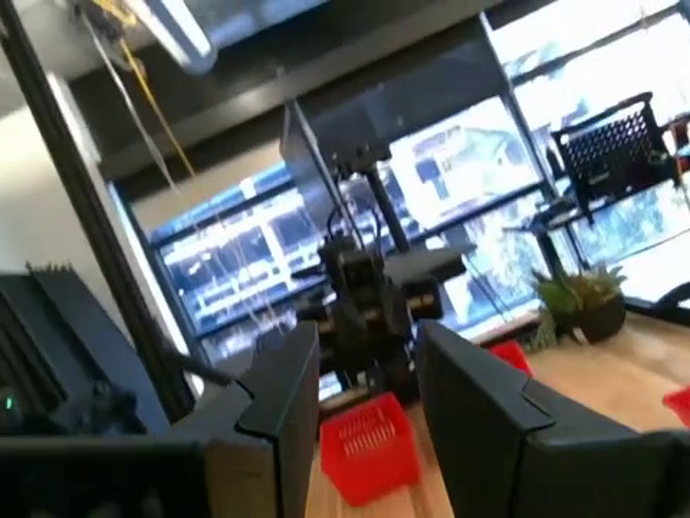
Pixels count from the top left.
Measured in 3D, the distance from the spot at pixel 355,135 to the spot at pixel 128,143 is 1.70 meters.
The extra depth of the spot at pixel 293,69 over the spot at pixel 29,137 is 0.44 meters.
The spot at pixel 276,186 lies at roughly 3.52 meters from the camera.
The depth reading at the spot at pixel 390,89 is 3.48 meters.
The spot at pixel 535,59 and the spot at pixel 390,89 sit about 1.06 meters from each other.
